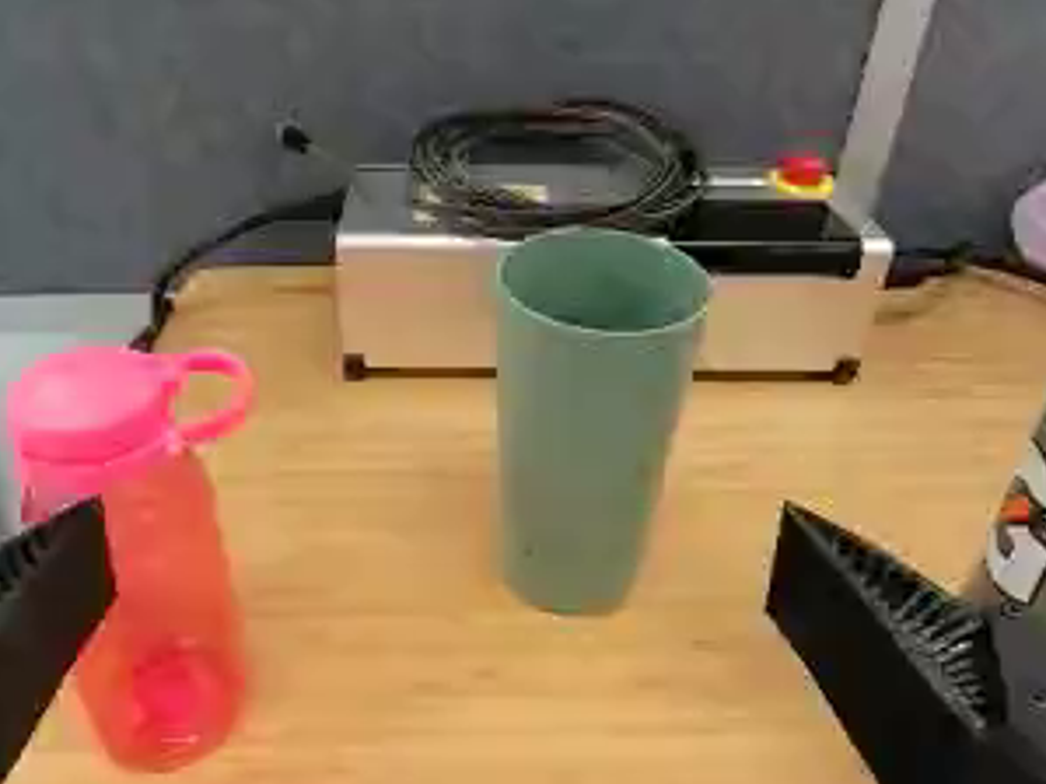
(1) Give me the longest visible dimension of the green cup seen at (603, 306). Report lengths in m. Reply in plain English.
Solution: Estimated 0.174 meters.
(2) I'm curious how wide the green cup seen at (603, 306) is. Report lengths in m. Reply in plain English.
Solution: 0.070 meters wide.
(3) Where along the depth axis is the green cup seen at (603, 306), counting from the camera? Report lengths in m. Reply in plain English.
Solution: Estimated at 0.386 meters.
